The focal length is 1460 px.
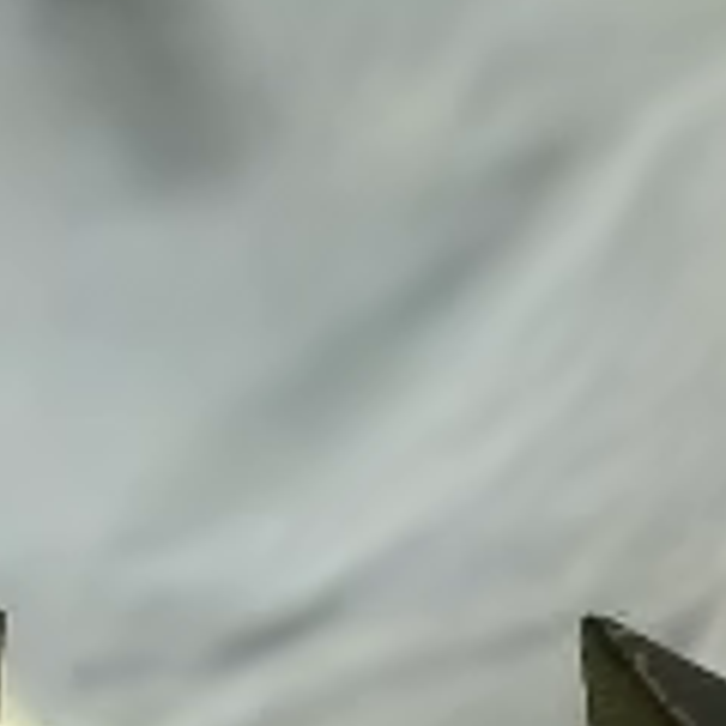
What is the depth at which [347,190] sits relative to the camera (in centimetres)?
21.9

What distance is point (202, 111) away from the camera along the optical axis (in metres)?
0.199

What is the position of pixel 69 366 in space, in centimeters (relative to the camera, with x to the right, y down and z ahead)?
(-4.5, 0.0, 22.2)

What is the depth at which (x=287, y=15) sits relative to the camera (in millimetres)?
193

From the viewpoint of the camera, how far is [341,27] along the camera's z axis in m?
0.198

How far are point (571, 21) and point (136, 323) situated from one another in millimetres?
78

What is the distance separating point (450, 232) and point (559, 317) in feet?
0.117

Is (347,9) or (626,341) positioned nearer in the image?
(347,9)

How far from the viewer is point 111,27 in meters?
0.184

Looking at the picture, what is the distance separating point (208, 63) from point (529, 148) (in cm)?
5.7

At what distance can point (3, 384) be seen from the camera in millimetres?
219

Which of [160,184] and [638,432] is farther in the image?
[638,432]

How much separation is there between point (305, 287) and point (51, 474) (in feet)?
0.173

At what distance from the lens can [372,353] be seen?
247mm

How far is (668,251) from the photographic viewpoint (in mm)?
258

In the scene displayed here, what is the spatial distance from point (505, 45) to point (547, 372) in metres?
0.076

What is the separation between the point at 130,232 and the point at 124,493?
57 mm

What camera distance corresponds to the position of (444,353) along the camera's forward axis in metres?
0.254

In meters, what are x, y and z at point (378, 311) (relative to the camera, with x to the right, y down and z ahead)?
(0.002, -0.008, 0.240)

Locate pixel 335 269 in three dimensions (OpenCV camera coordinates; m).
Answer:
(-0.004, -0.015, 0.229)
